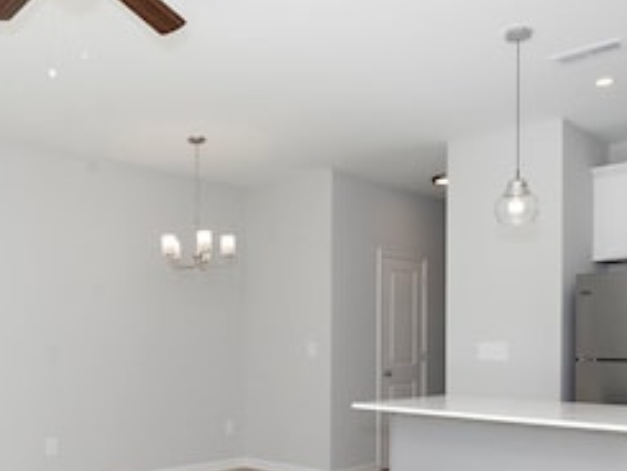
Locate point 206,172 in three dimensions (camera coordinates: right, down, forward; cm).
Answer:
(-100, -54, 659)

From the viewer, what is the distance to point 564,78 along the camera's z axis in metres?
4.57

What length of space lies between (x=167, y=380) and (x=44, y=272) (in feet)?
4.88

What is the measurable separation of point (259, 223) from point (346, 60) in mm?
3074

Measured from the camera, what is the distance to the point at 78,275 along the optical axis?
5.72 meters

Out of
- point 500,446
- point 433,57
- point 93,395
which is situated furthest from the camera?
point 93,395

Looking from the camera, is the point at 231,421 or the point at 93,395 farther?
the point at 231,421

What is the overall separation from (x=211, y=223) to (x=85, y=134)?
175 centimetres

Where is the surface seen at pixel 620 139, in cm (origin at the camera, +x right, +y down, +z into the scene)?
(224, -66, 588)

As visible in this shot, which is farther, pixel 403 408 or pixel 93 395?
pixel 93 395

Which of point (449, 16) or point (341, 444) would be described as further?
point (341, 444)

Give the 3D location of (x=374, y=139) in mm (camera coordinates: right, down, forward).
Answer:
(426, -691, 5744)

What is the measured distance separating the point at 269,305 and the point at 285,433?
3.98 ft

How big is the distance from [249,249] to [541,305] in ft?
9.47

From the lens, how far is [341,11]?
3.59 metres

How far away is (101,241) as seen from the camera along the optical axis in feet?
19.4

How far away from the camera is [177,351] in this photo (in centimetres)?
637

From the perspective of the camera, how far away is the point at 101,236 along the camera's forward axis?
5933 mm

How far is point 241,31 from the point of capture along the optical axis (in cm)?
374

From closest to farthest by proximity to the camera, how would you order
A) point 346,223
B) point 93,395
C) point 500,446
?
1. point 500,446
2. point 93,395
3. point 346,223

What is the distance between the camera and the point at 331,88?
15.1 feet

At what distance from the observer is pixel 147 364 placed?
20.1 feet

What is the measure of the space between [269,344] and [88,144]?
249 cm
